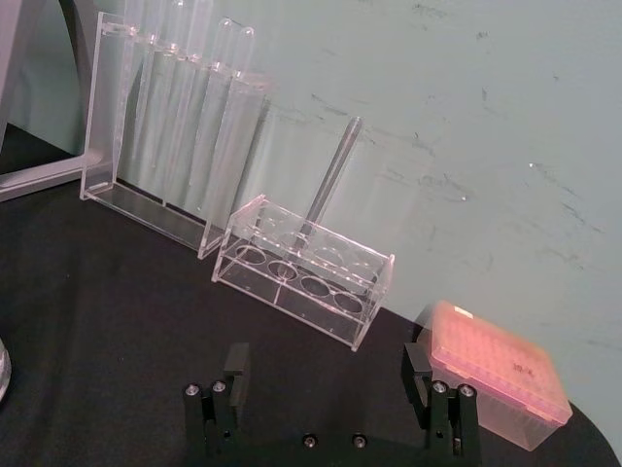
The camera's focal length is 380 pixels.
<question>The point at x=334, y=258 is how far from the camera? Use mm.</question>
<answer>Its depth is about 417 mm.</answer>
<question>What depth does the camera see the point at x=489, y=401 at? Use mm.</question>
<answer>The camera is 317 mm from the point at x=489, y=401.</answer>
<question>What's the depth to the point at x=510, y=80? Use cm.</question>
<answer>Estimated at 32.2 cm.</answer>
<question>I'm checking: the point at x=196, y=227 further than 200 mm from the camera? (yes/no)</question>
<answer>Yes</answer>
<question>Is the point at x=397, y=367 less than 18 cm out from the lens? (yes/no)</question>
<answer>No</answer>
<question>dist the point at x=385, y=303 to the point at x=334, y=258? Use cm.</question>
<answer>They're about 7.9 cm apart.</answer>
